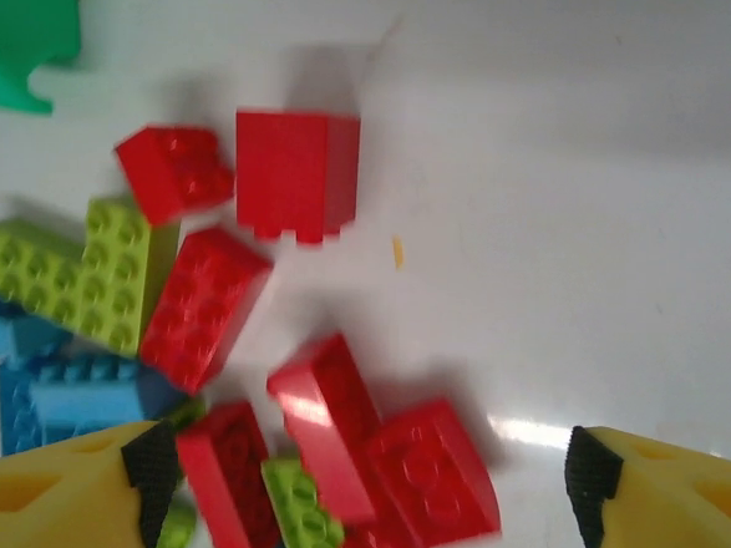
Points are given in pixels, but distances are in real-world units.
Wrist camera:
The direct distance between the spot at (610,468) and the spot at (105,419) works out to 8 in.
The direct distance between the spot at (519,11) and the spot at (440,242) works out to 3 in.
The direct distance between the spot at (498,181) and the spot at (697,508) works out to 5 in.
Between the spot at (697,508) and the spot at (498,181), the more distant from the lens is the spot at (498,181).
